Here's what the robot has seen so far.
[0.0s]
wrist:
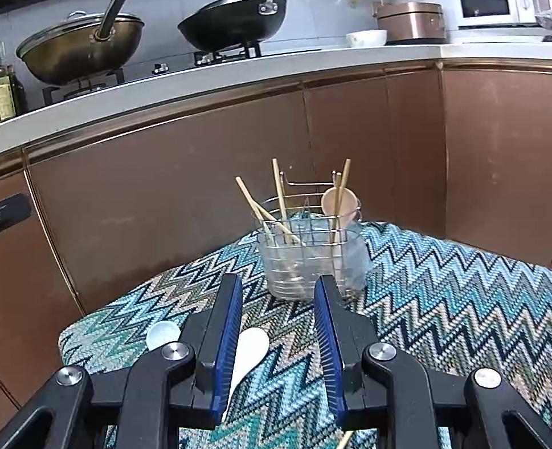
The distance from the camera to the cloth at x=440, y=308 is 419 mm.
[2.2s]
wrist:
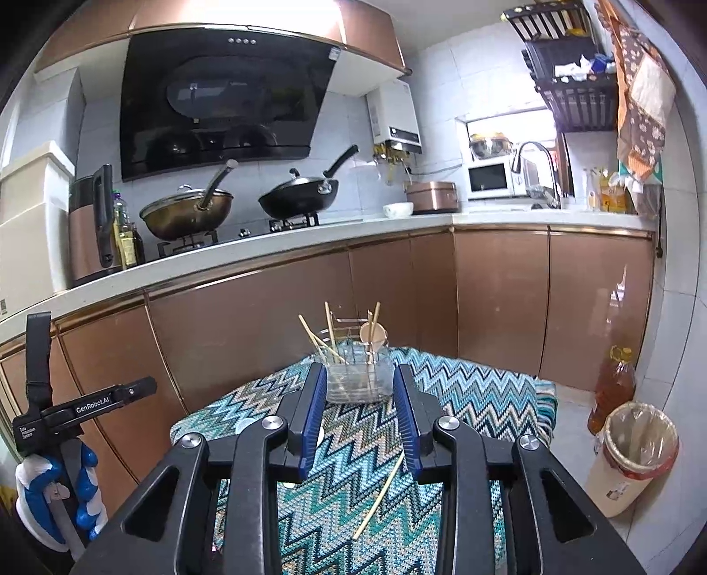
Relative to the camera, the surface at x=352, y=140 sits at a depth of 1413 mm.
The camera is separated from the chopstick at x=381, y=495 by 290 mm.
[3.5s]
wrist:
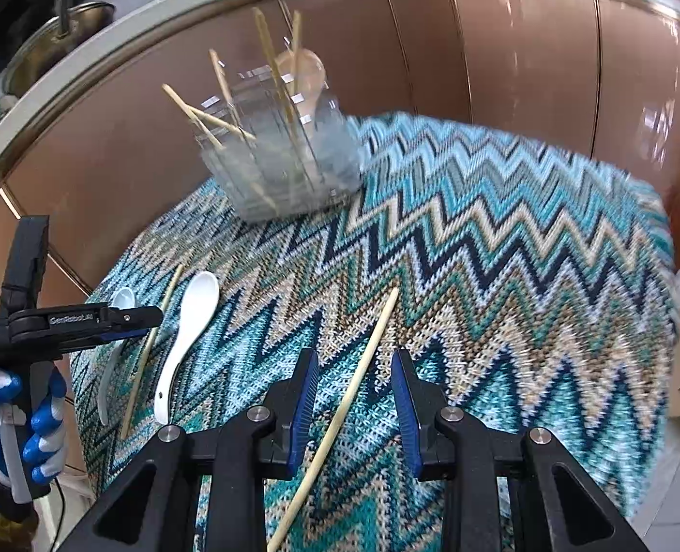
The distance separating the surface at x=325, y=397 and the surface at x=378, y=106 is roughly 672 mm.
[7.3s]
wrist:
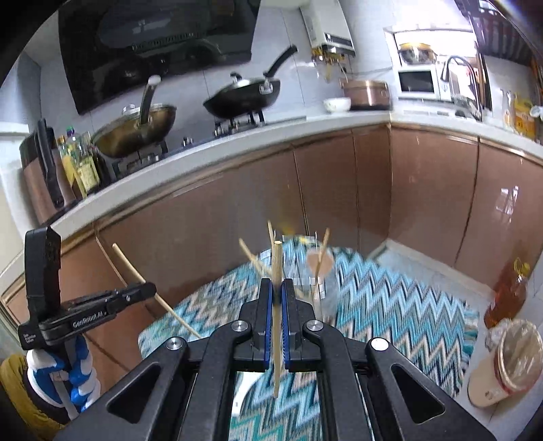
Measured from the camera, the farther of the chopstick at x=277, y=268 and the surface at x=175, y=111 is the surface at x=175, y=111.
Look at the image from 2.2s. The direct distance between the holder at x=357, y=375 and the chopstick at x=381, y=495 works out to 232 mm.
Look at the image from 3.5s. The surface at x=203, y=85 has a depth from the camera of 377 mm.
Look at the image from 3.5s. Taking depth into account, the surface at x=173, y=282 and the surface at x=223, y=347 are 130 mm apart.
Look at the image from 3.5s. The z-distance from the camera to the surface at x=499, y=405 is 126 mm.
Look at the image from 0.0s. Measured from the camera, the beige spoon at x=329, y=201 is 469 mm away.
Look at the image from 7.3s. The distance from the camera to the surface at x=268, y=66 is 934 mm.
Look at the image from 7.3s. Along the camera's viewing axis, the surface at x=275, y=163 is 551 mm out.
